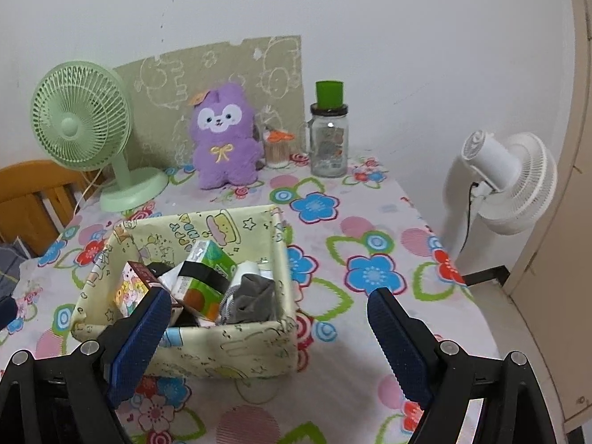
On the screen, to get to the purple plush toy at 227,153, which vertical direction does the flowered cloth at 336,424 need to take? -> up
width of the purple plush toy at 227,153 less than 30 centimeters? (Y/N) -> Y
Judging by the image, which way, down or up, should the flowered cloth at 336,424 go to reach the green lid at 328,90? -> up
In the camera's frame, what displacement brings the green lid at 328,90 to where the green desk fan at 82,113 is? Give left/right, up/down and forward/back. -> 41.7 centimeters left, 5.4 centimeters down, 9.4 centimeters back
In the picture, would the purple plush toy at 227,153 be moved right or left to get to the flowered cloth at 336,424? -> right
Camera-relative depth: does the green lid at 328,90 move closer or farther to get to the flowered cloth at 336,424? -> closer
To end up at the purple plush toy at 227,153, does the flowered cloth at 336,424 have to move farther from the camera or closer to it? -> farther
